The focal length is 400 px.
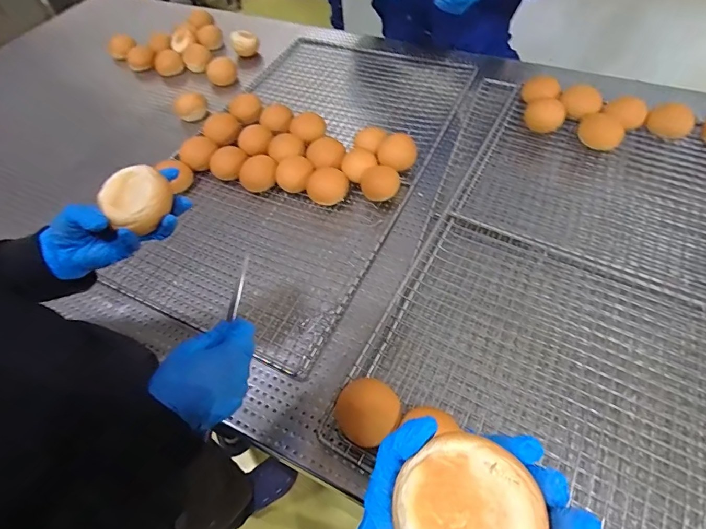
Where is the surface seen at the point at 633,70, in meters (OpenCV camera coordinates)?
(1.042, -0.723, 1.484)

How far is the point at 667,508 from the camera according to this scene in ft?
1.50

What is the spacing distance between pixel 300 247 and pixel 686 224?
0.68 meters

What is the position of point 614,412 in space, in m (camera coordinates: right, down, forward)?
(0.346, 0.196, 0.529)

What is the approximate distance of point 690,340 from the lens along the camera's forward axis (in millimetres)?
572

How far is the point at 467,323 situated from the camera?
60.6 centimetres

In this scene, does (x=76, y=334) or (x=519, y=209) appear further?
(x=519, y=209)

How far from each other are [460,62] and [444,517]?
1.06 metres

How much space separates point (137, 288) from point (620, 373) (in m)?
0.77

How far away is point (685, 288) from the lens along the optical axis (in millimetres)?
610

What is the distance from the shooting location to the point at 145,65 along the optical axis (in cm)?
109.2

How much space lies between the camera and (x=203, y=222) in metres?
0.78

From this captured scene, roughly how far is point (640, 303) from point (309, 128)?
69.1cm

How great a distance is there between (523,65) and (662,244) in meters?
0.69

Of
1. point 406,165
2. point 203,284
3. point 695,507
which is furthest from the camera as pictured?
point 406,165

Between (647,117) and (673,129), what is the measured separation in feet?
0.17

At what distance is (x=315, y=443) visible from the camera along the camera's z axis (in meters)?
0.54

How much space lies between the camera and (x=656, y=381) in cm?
54.4

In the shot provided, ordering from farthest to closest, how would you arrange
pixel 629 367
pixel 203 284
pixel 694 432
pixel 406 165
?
pixel 406 165
pixel 203 284
pixel 629 367
pixel 694 432

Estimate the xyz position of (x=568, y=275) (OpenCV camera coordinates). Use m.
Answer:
(0.346, 0.018, 0.641)

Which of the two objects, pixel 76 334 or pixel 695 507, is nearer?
pixel 695 507

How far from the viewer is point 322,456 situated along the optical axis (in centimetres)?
53.3
